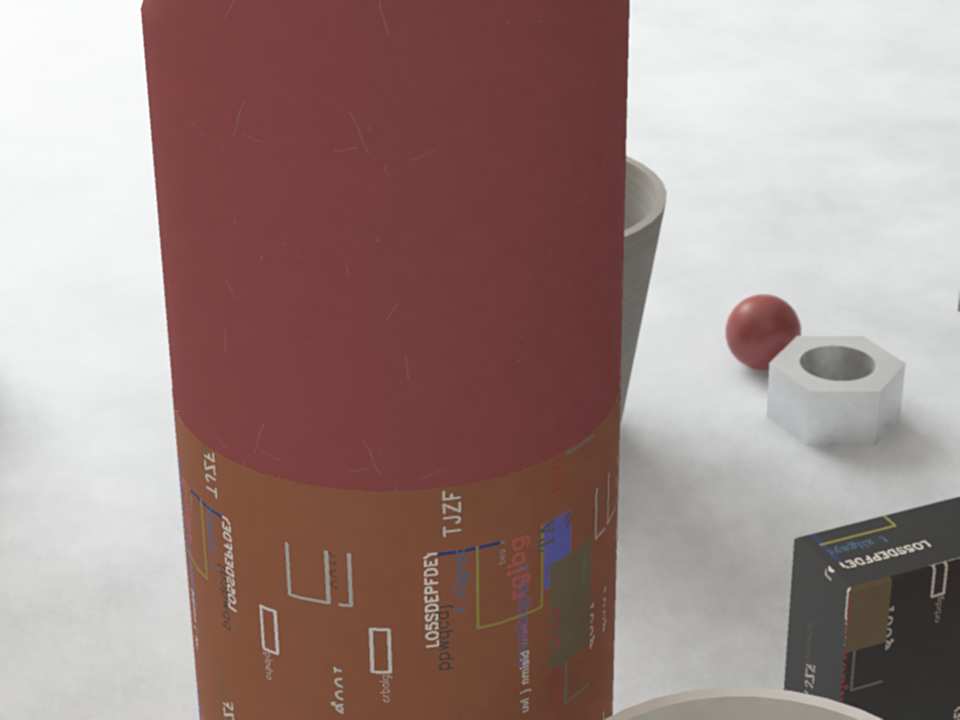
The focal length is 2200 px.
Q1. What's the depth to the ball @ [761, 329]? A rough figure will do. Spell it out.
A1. Twenty-nine inches

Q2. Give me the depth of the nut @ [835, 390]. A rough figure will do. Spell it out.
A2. Twenty-eight inches

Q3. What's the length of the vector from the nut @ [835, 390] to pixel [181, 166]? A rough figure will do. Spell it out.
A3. Fourteen inches

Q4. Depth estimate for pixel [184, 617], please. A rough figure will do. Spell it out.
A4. Twenty-five inches

